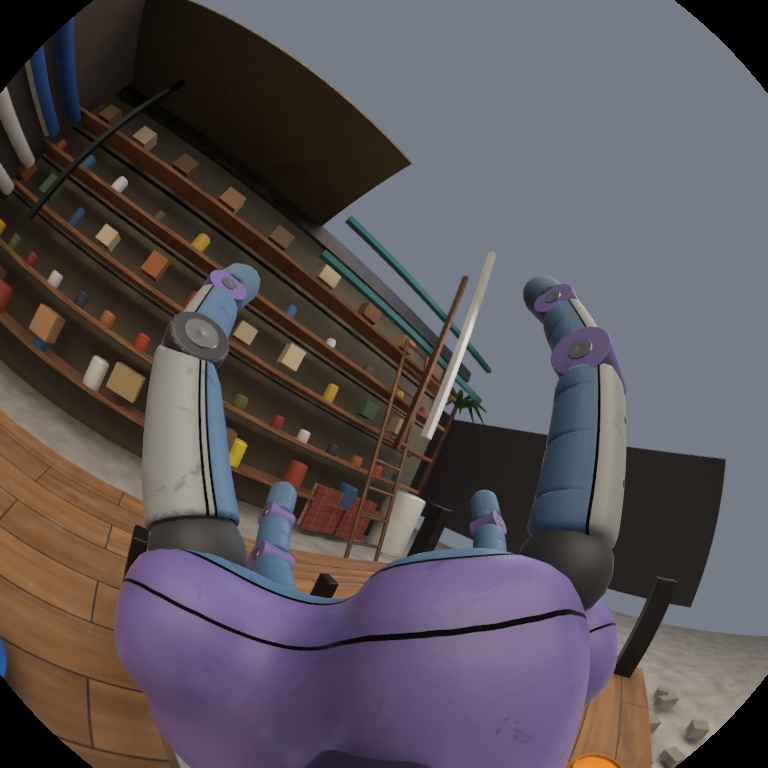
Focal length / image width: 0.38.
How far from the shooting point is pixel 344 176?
2.273 m

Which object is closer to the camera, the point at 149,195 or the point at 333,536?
the point at 149,195

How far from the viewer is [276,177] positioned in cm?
250.4

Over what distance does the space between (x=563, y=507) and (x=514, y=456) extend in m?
10.008

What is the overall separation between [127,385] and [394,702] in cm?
268.9

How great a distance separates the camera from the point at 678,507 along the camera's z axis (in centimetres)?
424.3

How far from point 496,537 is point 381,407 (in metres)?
3.980

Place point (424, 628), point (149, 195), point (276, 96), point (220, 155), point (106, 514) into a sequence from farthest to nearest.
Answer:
point (220, 155) > point (149, 195) > point (276, 96) > point (106, 514) > point (424, 628)

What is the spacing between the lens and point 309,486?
3454 mm

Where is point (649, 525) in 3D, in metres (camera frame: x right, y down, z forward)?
(6.970, 3.715, 4.670)

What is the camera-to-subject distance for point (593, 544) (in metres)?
0.040

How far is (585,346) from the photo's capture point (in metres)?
0.072

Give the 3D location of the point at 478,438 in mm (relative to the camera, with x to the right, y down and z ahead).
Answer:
(3457, 1994, 10111)

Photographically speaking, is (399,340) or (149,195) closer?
(149,195)

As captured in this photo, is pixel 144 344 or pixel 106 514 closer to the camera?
pixel 106 514

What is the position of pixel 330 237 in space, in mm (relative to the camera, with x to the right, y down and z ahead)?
(-656, -1797, 3210)

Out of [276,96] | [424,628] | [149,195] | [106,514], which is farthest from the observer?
[149,195]

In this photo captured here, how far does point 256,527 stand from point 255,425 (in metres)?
1.123

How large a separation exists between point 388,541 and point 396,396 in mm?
1964

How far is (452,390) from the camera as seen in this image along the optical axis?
660.6 centimetres

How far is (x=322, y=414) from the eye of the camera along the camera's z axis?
3534 mm

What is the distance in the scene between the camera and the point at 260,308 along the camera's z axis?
264.1cm

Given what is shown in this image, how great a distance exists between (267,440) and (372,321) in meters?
1.839
